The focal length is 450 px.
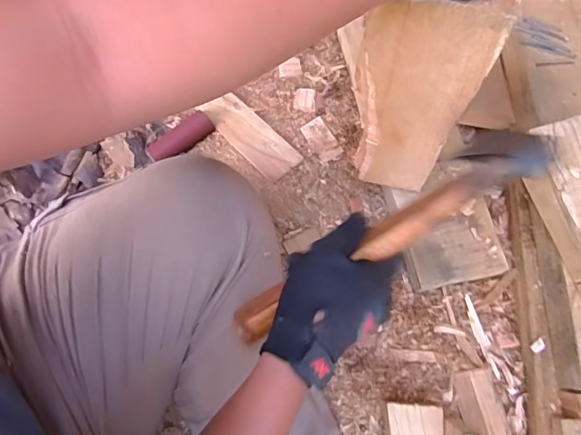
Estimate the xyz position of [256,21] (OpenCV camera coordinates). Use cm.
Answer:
(-2.1, -11.8, 27.0)

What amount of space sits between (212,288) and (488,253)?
35.8 centimetres

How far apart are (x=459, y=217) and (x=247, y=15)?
433 millimetres

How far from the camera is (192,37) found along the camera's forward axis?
0.854 feet

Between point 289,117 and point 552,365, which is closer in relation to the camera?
point 552,365

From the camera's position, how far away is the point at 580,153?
0.494 m

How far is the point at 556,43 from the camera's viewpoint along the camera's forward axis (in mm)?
601

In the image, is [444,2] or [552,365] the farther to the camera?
[552,365]

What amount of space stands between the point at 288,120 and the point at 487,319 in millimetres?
403

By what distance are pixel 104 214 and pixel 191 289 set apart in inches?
4.85

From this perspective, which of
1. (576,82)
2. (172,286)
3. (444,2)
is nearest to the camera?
(444,2)

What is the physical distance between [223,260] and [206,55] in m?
0.233

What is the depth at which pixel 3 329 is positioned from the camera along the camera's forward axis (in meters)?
0.438

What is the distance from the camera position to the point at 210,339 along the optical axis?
1.545 feet

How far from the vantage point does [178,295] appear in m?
0.452

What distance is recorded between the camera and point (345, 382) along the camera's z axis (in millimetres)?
568

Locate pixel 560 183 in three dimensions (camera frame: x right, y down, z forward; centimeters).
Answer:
(29.3, -3.7, 48.5)

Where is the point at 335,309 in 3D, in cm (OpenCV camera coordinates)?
(3.6, 7.5, 36.2)

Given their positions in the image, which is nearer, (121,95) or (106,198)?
(121,95)

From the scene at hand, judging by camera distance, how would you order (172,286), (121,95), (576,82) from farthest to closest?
1. (576,82)
2. (172,286)
3. (121,95)

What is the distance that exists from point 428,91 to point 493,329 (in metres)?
0.332

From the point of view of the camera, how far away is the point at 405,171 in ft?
1.826

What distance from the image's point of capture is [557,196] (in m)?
0.489
